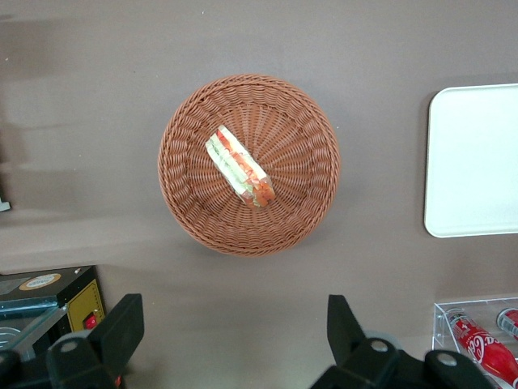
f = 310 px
the basket seen at x=194, y=203 lateral position vs fingertips (cm; use signs: + is right): -10.3
wrist image vertical delta from the gripper's centerline to the sandwich seen at x=239, y=165 (cm; count up as positive): 5.0
tool tip to the sandwich seen at x=239, y=165 along axis (cm): 31.3
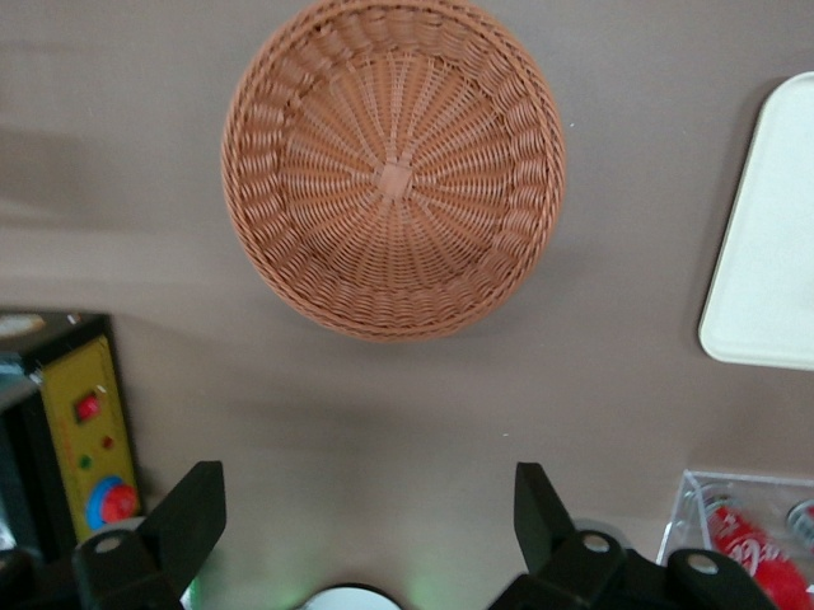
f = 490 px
wrist image vertical delta from the gripper's centerline to the basket seen at x=394, y=165 (cm; count up as positive): 13.7
tool tip to the basket seen at x=394, y=165 along axis (cm): 32.2
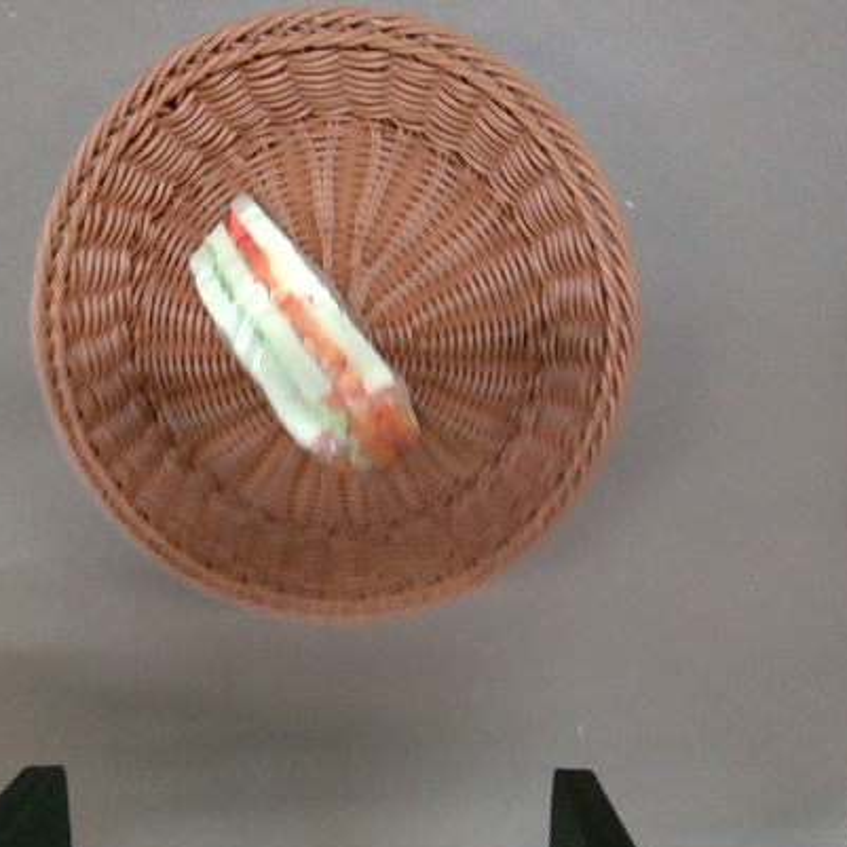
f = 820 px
wrist image vertical delta from the gripper's centerline to the sandwich seen at x=303, y=339 (cm; positive means up): 9.7
tool tip to the sandwich seen at x=303, y=339 along axis (cm): 21.3
